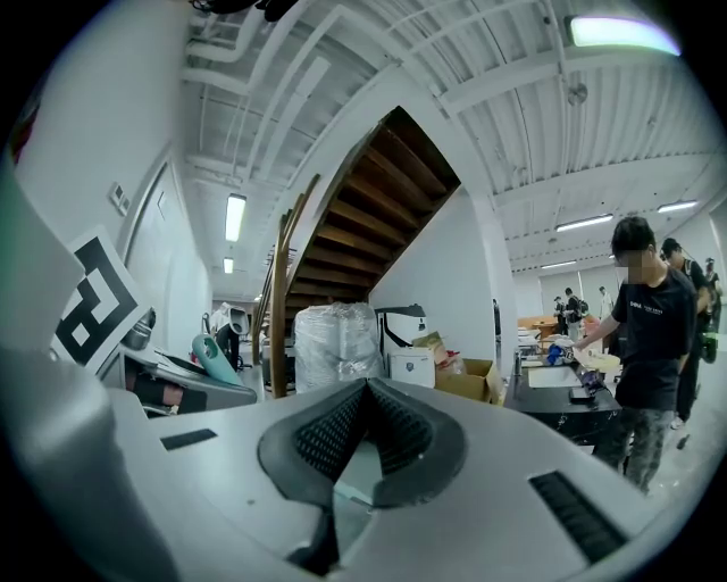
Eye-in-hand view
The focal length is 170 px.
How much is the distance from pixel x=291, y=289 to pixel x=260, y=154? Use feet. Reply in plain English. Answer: 5.1 feet or so.
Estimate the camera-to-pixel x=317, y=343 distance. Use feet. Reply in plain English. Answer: Approximately 4.3 feet.
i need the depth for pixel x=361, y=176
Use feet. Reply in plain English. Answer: Roughly 5.2 feet.
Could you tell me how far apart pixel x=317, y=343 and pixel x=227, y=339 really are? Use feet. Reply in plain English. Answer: 7.4 feet or so.
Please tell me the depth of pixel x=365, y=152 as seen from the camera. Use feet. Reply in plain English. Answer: 4.3 feet.
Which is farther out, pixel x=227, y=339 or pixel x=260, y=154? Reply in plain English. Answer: It would be pixel x=227, y=339.
